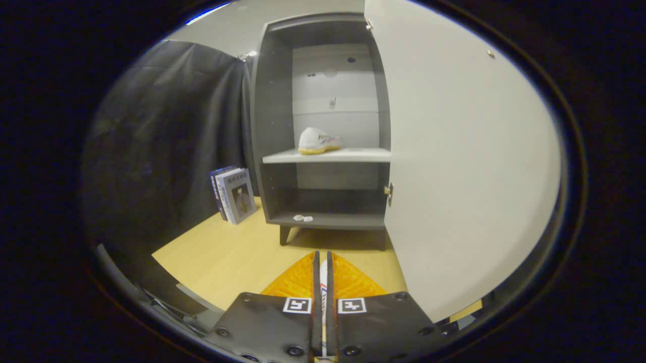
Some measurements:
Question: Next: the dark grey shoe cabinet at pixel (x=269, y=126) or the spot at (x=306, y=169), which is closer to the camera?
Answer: dark grey shoe cabinet at pixel (x=269, y=126)

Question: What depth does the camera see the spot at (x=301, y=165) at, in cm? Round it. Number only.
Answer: 69

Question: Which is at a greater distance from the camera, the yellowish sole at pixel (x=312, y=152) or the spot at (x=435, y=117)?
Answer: yellowish sole at pixel (x=312, y=152)

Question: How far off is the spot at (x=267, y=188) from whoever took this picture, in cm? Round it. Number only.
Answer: 46

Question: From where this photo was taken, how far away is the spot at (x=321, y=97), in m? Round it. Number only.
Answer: 0.58

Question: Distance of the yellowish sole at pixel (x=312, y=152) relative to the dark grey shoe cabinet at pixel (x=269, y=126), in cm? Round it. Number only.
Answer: 18

